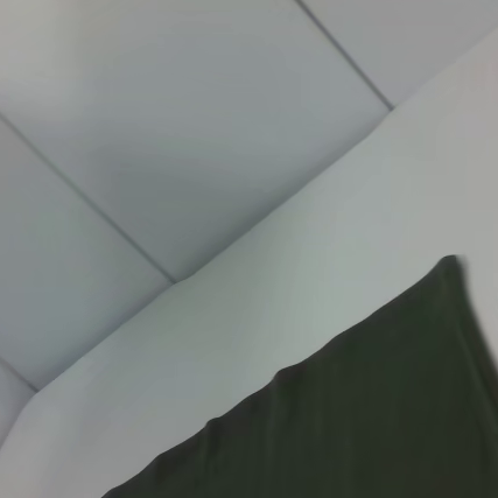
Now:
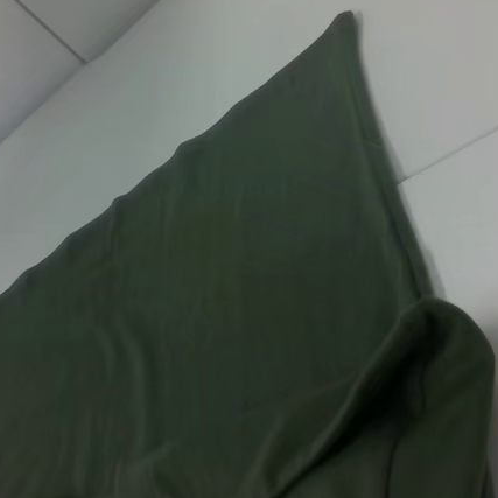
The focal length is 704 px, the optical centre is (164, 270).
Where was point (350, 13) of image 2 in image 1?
[454, 257]
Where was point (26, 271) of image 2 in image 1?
[111, 490]
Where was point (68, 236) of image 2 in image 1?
[157, 456]
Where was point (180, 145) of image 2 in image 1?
[278, 371]
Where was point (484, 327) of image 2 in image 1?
out of view
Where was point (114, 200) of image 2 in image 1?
[208, 421]
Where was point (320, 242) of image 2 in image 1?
[448, 495]
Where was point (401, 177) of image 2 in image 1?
out of view
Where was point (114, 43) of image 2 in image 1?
[204, 265]
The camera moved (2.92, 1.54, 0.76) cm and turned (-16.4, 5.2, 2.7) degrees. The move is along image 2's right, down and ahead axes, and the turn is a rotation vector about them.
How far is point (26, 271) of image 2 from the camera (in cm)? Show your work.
Same point in image 1: (111, 490)
Lens distortion: small
Corrected for the turn = (111, 490) rotated by (16.4, -5.2, -2.7) degrees = (55, 286)
Shift in x = 55 - 26 = 29 px
Pixels from centre = 55 - 164 = -109 px
Depth = (focal length * move right - pixels from centre * move ahead) / shift = (704 * 2.92 - (-109) * 0.76) / 29 = (2055.68 - (-82.84)) / 29 = 2138.52 / 29 = 73.7 cm
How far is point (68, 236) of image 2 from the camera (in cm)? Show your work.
Same point in image 1: (157, 456)
Lens distortion: small
Corrected for the turn = (157, 456) rotated by (16.4, -5.2, -2.7) degrees = (98, 252)
Shift in x = 98 - 68 = 30 px
Pixels from centre = 98 - 164 = -66 px
Depth = (focal length * move right - pixels from centre * move ahead) / shift = (704 * 2.92 - (-66) * 0.76) / 30 = (2055.68 - (-50.16)) / 30 = 2105.84 / 30 = 70.2 cm
